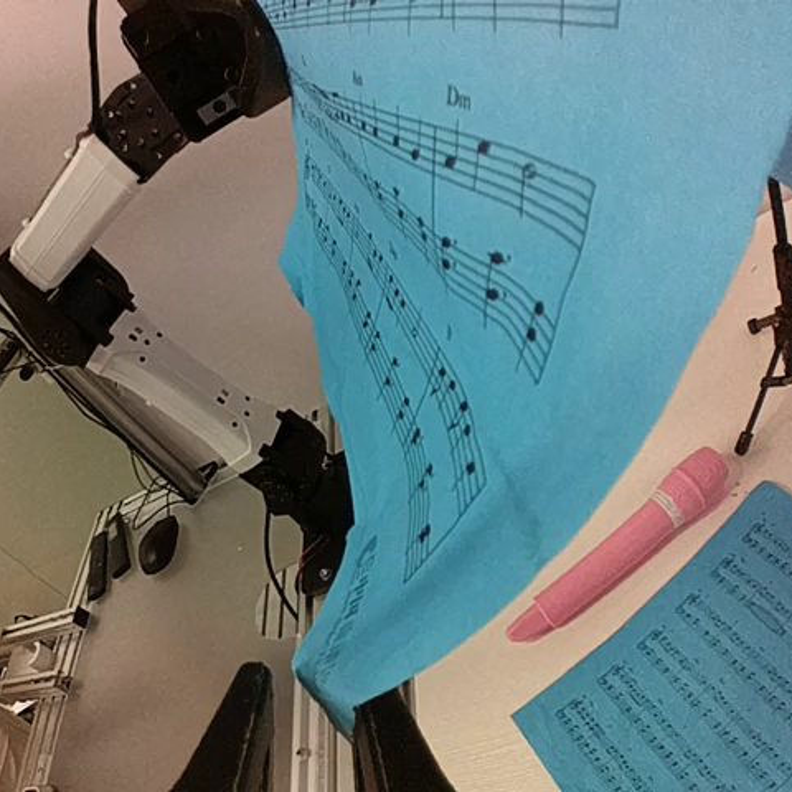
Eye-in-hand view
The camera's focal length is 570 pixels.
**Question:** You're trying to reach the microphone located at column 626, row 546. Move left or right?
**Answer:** From the hand's current position, the microphone located at column 626, row 546 is to the right.

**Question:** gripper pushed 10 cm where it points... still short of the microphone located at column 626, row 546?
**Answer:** Yes

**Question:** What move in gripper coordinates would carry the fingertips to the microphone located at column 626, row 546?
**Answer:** The TCP reaches the microphone located at column 626, row 546 after a tool-frame translation of 25.7 cm to the right, 20.3 cm down and 24.7 cm forward.

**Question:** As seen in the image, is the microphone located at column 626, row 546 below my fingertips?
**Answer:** No.

